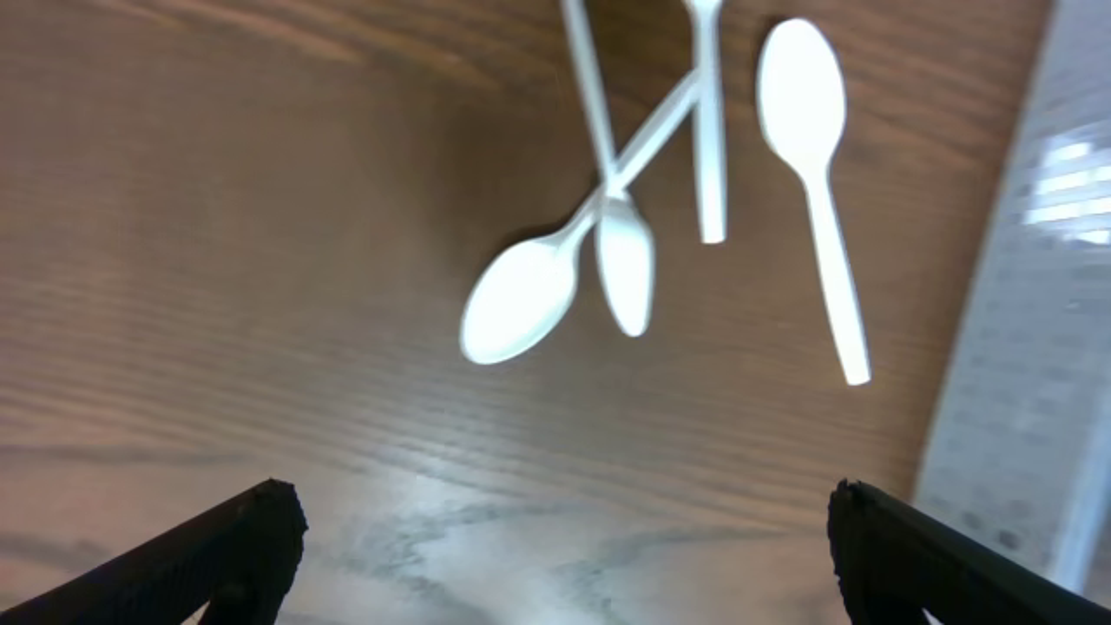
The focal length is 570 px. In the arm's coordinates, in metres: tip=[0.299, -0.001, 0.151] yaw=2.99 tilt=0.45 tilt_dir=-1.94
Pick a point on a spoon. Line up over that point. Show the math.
Spoon: pixel (801, 84)
Spot straight below the gripper: (521, 379)
Offset right in the image ~ 0.123 m
Offset up in the image ~ 0.133 m
Image right, in the arm's axes = (cos(yaw), sin(yaw)) = (cos(2.99), sin(2.99)) = (-0.989, 0.151)
Image up, in the arm's axes = (-sin(yaw), cos(yaw)) = (-0.151, -0.989)
Move = offset right * image right + offset up * image up = 0.123 * (-0.989, 0.151) + 0.133 * (-0.151, -0.989) = (-0.142, -0.113) m
New position = tip + move = (0.299, -0.001) + (-0.142, -0.113) = (0.157, -0.114) m
Length of the move = sqrt((-0.142)**2 + (-0.113)**2) = 0.181 m
Lined up already (within 0.02 m)? 0.181 >= 0.02, so no
